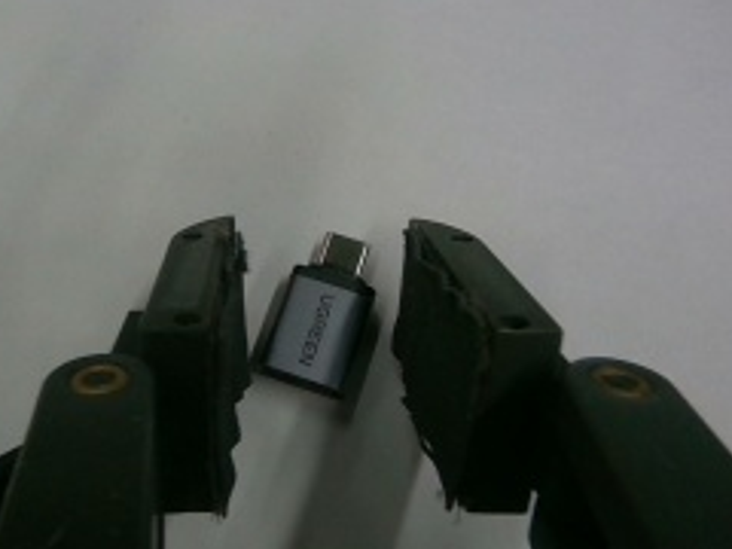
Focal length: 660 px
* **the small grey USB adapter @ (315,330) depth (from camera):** 10.6 centimetres
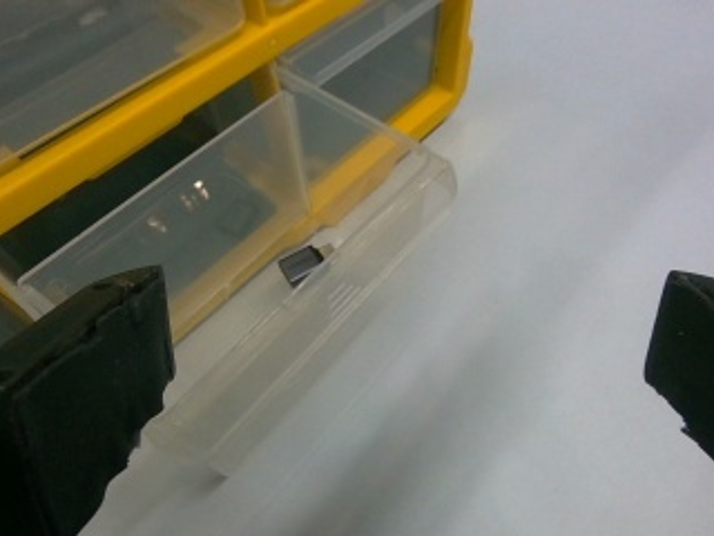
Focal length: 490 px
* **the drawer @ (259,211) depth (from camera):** 22.8 centimetres
